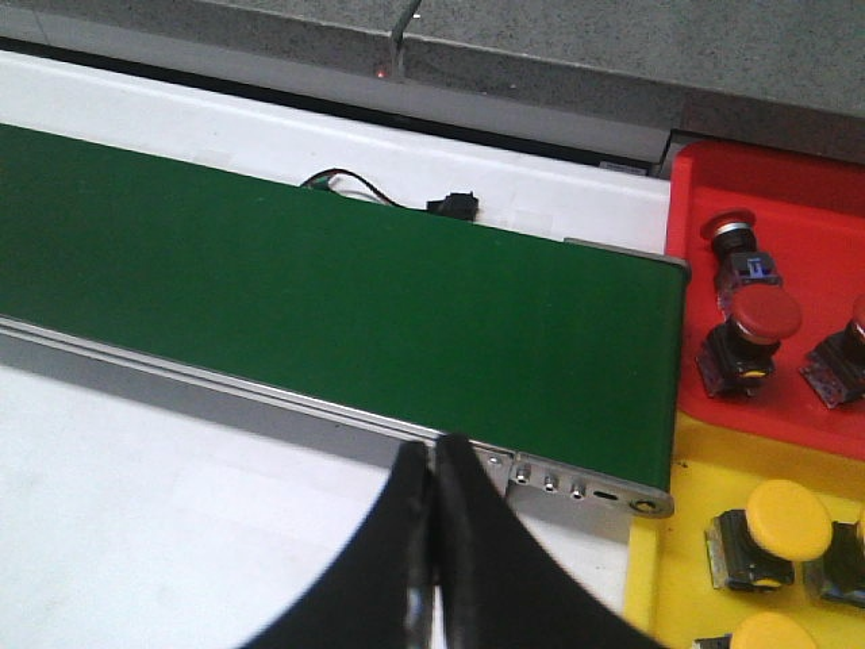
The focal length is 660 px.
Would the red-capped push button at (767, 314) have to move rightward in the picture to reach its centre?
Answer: no
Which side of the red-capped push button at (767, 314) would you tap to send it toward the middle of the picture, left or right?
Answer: right
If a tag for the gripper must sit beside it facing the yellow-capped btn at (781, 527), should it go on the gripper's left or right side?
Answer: right
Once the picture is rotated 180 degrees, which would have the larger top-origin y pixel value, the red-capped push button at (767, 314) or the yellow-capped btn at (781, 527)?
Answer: the red-capped push button
